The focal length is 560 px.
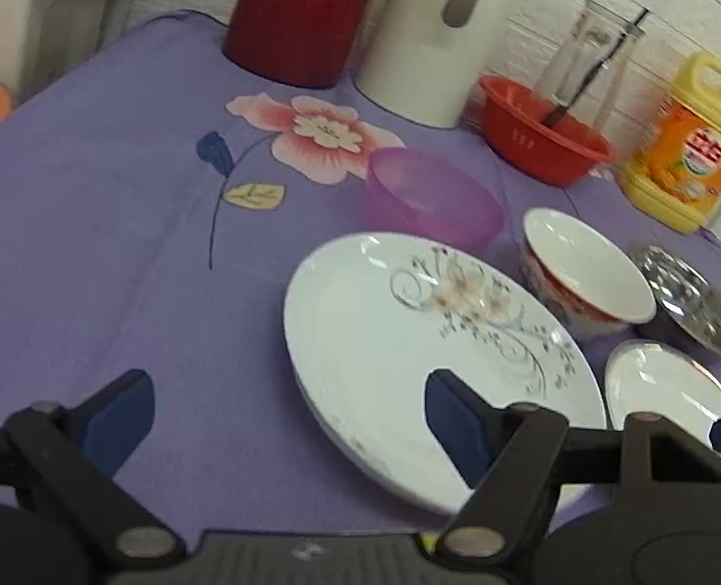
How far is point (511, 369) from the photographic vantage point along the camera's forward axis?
0.317 m

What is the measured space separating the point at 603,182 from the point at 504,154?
0.667ft

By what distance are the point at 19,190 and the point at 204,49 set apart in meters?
0.324

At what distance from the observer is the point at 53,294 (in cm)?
23.3

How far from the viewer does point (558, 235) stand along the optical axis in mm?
403

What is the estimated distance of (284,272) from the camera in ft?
1.026

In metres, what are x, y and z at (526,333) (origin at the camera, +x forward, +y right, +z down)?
(0.329, 0.100, 0.026)

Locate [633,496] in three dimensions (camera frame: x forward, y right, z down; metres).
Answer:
(0.070, 0.039, 0.030)

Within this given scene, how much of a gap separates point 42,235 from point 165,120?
0.165 metres

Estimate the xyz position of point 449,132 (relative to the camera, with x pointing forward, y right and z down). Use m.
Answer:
(0.599, 0.101, -0.175)

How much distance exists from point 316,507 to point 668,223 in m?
0.683

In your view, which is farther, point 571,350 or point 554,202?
point 554,202

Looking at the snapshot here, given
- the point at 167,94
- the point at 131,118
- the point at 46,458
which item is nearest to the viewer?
the point at 46,458

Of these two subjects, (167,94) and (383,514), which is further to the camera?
(167,94)

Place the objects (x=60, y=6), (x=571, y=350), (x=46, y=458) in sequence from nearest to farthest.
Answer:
1. (x=46, y=458)
2. (x=571, y=350)
3. (x=60, y=6)

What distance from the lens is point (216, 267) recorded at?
0.962ft

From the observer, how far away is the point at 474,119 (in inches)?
25.91

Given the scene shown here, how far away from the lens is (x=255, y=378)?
25.0 centimetres

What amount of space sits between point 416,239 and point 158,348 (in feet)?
0.541

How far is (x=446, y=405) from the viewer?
135 mm

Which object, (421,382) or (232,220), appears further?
(232,220)

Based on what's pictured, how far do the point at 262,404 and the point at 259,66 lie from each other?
1.339 ft

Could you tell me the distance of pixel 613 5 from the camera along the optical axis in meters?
0.628
